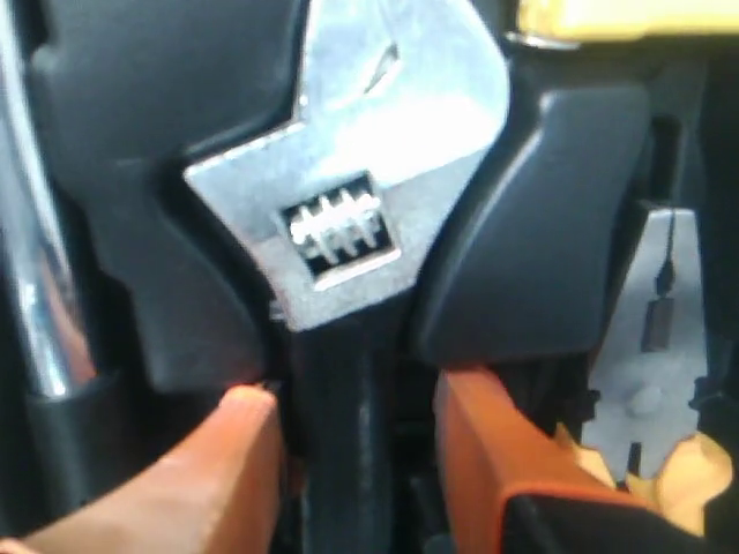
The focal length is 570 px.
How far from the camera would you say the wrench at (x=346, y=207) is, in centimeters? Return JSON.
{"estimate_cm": 8.5}
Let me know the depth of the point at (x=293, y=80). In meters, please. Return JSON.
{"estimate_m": 0.077}
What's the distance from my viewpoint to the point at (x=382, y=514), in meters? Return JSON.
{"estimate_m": 0.110}
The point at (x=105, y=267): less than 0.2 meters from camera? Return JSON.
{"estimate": true}
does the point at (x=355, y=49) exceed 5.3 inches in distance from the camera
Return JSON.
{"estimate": false}
